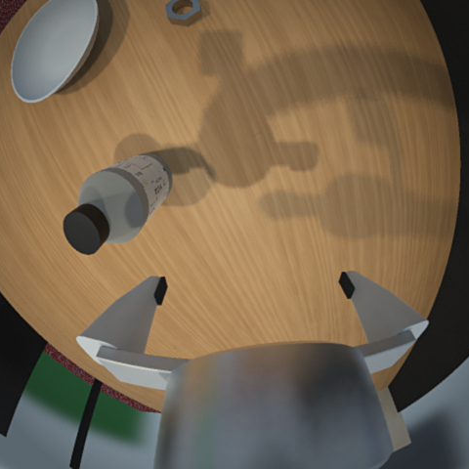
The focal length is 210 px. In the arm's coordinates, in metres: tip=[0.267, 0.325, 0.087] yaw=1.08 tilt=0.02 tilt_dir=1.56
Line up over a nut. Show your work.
Nut: at (185, 18)
Where the gripper would land: (242, 196)
Offset right in the picture ≈ -0.050 m
Offset up in the picture ≈ 0.193 m
Picture right, in the arm's axes = (cos(yaw), sin(yaw)) = (cos(1.08), sin(1.08)) = (0.471, 0.882)
Picture up, in the arm's axes = (-sin(yaw), cos(yaw)) = (-0.882, 0.471)
Move = offset right × picture right + offset up × picture up = -0.050 × (0.471, 0.882) + 0.193 × (-0.882, 0.471) = (-0.194, 0.047) m
Goal = tip + move = (0.267, 0.325) + (-0.194, 0.047) = (0.073, 0.372) m
Distance to move = √((-0.194)² + 0.047²) = 0.200 m
Lined up already (within 0.02 m)? 0.200 ≥ 0.02, so no
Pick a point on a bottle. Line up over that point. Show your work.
Bottle: at (117, 202)
Where the gripper would land: (242, 196)
Offset right in the picture ≈ -0.085 m
Offset up in the picture ≈ 0.035 m (as if seen from straight overhead; perspective puts the point's pixel below the landing spot)
Picture right, in the arm's axes = (cos(yaw), sin(yaw)) = (cos(1.08), sin(1.08)) = (0.471, 0.882)
Picture up, in the arm's axes = (-sin(yaw), cos(yaw)) = (-0.882, 0.471)
Move = offset right × picture right + offset up × picture up = -0.085 × (0.471, 0.882) + 0.035 × (-0.882, 0.471) = (-0.071, -0.058) m
Goal = tip + move = (0.267, 0.325) + (-0.071, -0.058) = (0.196, 0.267) m
Distance to move = √((-0.071)² + (-0.058)²) = 0.092 m
Lined up already (within 0.02 m)? 0.092 ≥ 0.02, so no
